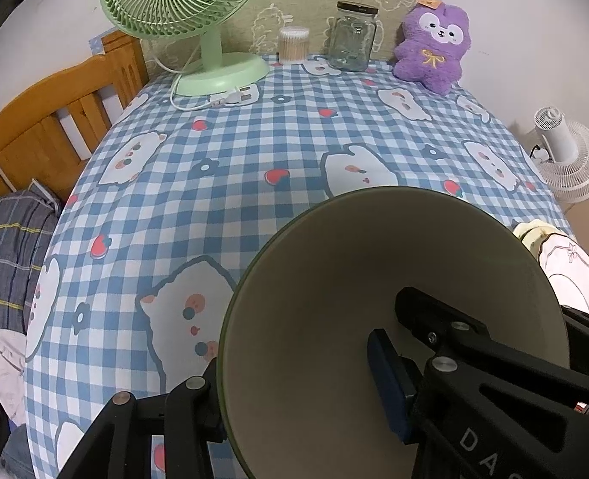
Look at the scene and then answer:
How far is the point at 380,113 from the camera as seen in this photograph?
0.323 m

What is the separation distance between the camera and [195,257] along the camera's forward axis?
0.195 metres

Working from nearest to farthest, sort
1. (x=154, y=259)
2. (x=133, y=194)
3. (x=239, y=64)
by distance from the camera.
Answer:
(x=154, y=259) → (x=133, y=194) → (x=239, y=64)

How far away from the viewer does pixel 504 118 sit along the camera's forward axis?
549mm

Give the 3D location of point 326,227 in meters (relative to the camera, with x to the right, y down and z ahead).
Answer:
(0.011, -0.004, 0.092)

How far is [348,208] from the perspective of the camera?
9.2 cm

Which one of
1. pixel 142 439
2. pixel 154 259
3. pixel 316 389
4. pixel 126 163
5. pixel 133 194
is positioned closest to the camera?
pixel 142 439

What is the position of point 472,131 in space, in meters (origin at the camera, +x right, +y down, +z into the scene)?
(0.284, -0.186, 0.331)

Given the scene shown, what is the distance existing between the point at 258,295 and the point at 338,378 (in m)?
0.055

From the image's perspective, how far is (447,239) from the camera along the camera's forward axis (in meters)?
0.098

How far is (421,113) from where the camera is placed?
340 millimetres

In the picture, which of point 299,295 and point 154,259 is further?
point 154,259

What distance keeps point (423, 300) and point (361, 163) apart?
0.625ft

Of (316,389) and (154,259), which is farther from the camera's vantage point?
(154,259)

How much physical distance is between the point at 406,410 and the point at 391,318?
5.9cm

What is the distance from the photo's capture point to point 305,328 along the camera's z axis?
0.099 metres

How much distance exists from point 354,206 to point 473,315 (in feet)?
0.253

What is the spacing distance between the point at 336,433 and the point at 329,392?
0.018 m

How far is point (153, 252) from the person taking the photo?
0.196 meters

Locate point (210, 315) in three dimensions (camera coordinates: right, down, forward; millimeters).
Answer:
(-59, 51, 171)

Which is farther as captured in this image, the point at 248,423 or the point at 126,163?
the point at 126,163

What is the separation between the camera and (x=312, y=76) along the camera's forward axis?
1.263 feet

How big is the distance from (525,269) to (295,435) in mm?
112
